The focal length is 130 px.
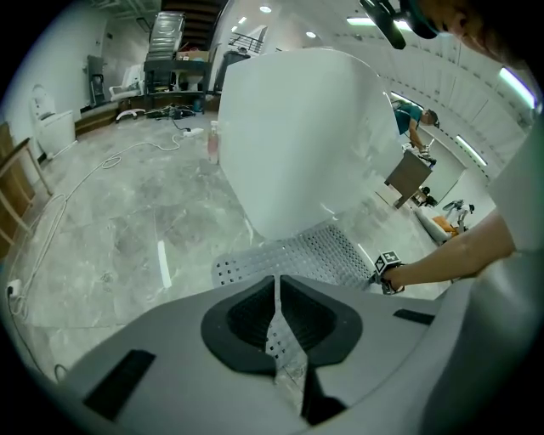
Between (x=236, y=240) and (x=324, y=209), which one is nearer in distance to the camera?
(x=236, y=240)

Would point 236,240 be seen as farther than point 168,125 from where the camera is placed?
No

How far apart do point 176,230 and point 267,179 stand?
380mm

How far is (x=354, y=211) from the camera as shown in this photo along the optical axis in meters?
0.867

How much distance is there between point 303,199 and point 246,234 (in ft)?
0.846

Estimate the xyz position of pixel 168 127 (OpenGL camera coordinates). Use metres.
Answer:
(-1.176, 0.958, -1.036)

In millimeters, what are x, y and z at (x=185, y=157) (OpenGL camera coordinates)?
(-594, 376, -728)

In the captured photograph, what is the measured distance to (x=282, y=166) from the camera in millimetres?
321

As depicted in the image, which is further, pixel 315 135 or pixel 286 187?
pixel 286 187

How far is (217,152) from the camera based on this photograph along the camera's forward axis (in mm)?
714

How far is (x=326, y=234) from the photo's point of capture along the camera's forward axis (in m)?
0.613

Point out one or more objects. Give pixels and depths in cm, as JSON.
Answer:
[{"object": "mat", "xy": [297, 254], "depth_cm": 49.1}, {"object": "tub", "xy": [297, 137], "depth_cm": 26.6}]

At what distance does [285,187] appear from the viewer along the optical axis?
354mm

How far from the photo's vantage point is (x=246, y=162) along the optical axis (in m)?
0.457

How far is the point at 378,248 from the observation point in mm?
663

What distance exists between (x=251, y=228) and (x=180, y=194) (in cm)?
37.7

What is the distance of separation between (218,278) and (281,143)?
422 millimetres

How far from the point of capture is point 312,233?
0.591 meters
